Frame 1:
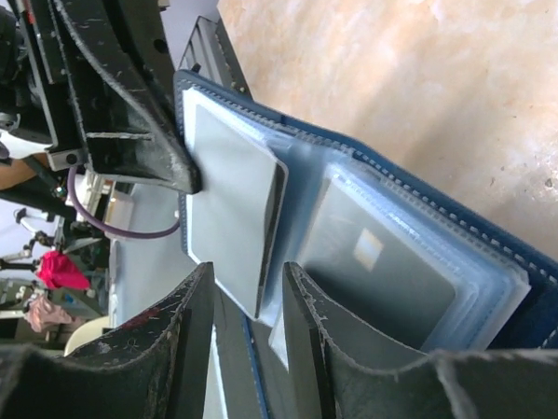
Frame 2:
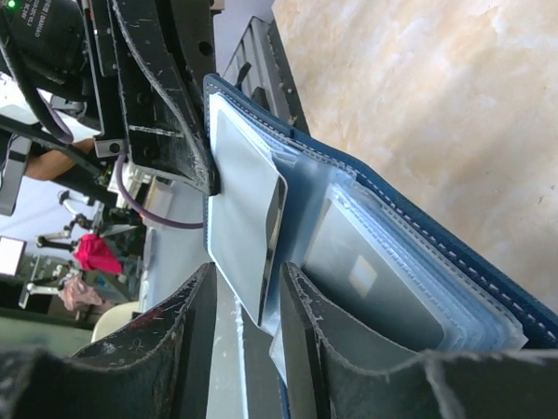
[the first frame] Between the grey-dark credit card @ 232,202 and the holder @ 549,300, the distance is 10.8 cm.
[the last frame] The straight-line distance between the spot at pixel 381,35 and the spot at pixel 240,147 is 21.9 cm.
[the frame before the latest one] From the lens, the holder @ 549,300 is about 9.5 cm away.
